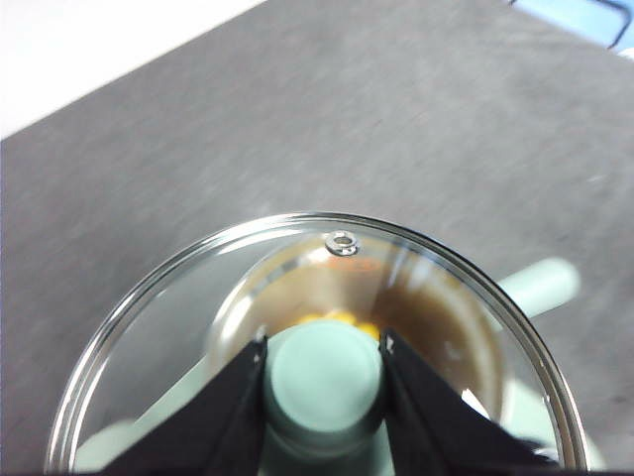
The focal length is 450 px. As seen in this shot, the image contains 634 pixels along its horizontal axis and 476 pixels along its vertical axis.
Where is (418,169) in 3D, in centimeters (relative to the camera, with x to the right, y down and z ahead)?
(10.6, -7.8, 50.7)

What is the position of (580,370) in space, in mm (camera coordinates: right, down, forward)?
(216, 112, 382)

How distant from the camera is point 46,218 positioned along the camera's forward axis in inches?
17.26

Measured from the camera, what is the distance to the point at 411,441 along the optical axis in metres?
0.089

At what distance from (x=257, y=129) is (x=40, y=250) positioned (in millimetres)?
254

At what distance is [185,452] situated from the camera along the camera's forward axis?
0.071 metres

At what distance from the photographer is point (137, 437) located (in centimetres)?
14.0

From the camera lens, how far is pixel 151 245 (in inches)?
16.77

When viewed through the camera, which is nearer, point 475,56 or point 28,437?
point 28,437

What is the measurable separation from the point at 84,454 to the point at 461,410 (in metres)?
0.117

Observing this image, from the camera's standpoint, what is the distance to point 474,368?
0.156 metres

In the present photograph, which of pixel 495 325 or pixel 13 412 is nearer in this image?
pixel 495 325

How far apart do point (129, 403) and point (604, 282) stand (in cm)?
44.0

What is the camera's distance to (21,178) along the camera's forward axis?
0.465 metres

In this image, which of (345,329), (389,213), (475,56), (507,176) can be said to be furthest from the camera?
(475,56)

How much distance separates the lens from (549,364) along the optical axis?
0.153m

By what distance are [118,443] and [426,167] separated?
1.427ft
